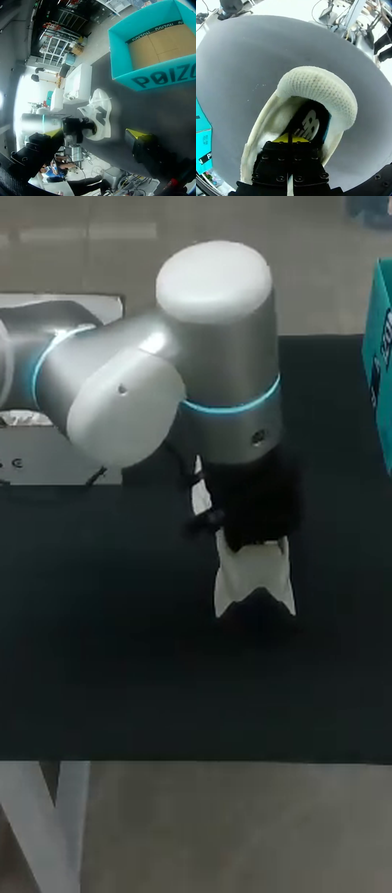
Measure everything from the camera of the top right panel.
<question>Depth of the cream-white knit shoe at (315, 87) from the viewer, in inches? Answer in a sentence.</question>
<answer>From the lens, the cream-white knit shoe at (315, 87) is about 2.8 inches away.</answer>
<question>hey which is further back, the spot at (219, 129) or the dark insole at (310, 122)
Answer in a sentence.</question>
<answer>Out of the spot at (219, 129) and the dark insole at (310, 122), the one further from the camera is the spot at (219, 129).</answer>
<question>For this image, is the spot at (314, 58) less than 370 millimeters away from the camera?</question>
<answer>yes</answer>
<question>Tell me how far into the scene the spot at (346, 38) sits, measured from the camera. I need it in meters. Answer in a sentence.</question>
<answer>Looking through the camera, the spot at (346, 38) is about 0.638 meters away.</answer>
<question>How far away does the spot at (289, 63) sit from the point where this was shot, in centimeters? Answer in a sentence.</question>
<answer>The estimated depth of the spot at (289, 63) from the camera is 15.5 centimeters.</answer>
